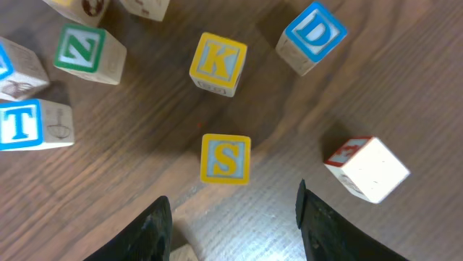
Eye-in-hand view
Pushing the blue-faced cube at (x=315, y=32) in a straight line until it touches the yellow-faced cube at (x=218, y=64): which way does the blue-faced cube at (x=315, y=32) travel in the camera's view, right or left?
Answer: Left
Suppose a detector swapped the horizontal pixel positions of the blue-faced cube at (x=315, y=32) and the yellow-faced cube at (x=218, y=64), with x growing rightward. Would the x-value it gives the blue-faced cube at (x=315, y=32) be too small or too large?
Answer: Too small
